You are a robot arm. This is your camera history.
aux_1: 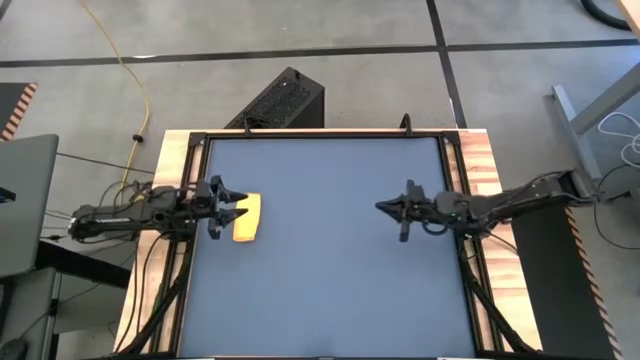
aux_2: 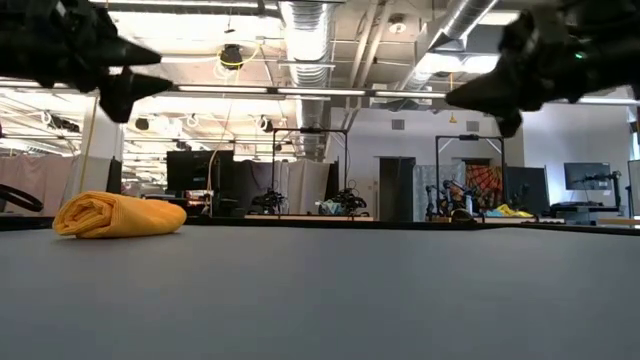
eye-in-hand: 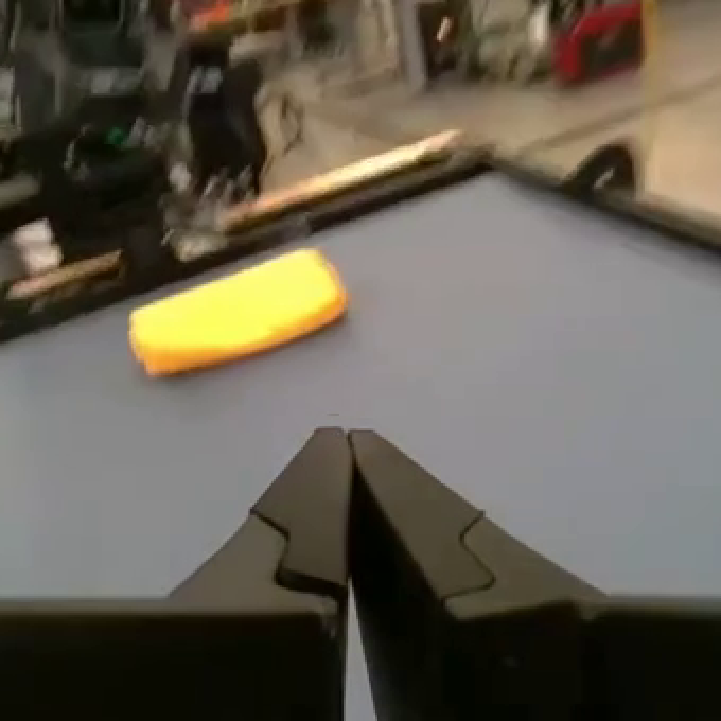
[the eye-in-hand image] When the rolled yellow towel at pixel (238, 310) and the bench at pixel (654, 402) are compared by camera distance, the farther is the rolled yellow towel.
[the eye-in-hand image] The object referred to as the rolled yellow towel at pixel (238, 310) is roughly 0.179m long.
